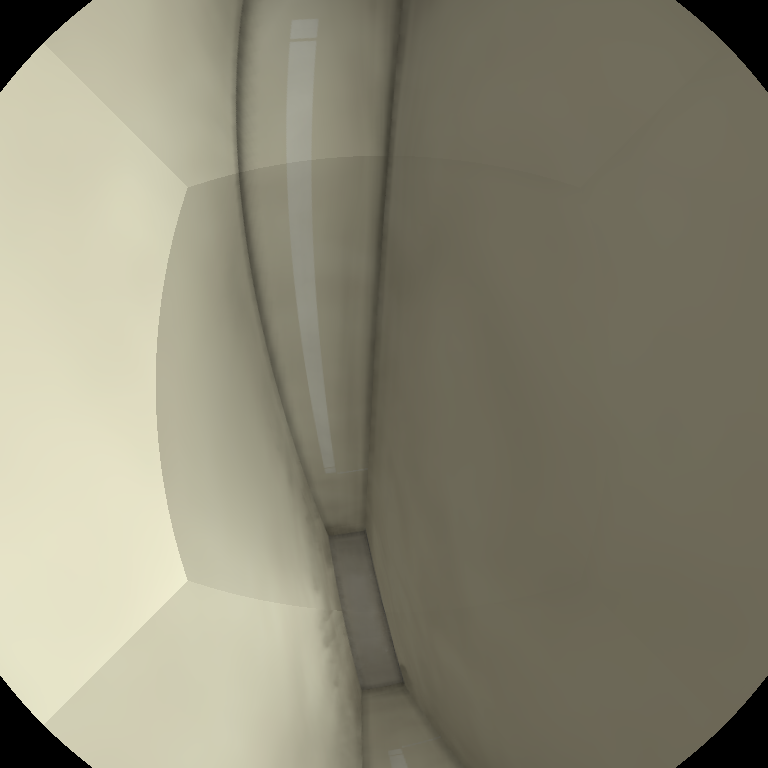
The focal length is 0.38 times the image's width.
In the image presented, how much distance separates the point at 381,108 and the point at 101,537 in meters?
0.745

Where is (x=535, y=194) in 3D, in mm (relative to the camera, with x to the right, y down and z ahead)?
(117, -146, 169)

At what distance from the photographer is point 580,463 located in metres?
0.169

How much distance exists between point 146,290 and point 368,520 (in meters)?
1.914

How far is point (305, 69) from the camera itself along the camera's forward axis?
0.309m

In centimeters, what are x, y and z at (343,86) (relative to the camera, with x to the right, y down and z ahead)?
(-8.0, -59.0, 35.5)

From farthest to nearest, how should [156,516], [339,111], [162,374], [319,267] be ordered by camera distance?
[319,267], [339,111], [162,374], [156,516]

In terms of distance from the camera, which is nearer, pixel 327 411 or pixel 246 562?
pixel 246 562

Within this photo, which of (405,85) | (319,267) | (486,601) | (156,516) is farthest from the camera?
(319,267)

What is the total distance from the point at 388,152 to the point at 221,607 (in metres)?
0.809

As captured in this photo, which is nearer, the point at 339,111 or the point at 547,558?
the point at 547,558

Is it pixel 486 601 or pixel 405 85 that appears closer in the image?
pixel 486 601

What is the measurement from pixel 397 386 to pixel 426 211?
1.282 feet

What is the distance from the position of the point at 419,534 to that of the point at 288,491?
1.419 ft

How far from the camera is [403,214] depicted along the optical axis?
467 mm

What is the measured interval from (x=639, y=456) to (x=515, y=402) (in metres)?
0.132

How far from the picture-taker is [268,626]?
1.056 feet

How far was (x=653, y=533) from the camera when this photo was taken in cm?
10.1

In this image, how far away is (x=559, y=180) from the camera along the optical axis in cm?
14.2

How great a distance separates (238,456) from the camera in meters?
0.418

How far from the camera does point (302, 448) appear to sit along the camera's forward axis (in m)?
1.178

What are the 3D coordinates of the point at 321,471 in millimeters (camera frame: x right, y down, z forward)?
(-305, 427, 1354)

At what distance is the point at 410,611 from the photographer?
2.628 ft
